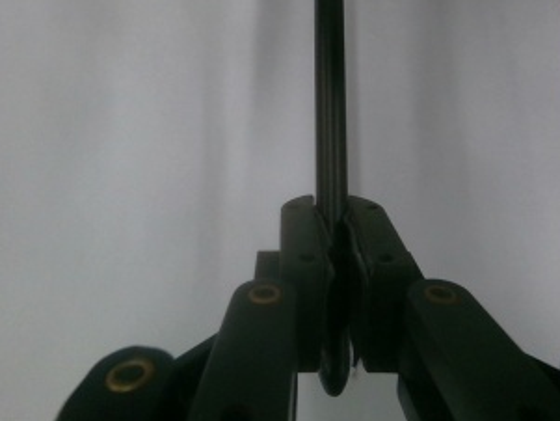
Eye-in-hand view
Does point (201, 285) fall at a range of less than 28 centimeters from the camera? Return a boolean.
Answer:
true
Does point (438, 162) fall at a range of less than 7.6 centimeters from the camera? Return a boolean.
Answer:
false
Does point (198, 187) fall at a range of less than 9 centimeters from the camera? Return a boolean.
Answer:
false
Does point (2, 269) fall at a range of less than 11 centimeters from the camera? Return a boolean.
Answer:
false
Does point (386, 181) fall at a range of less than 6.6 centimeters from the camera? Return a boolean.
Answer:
false
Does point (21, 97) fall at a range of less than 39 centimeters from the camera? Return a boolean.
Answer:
true
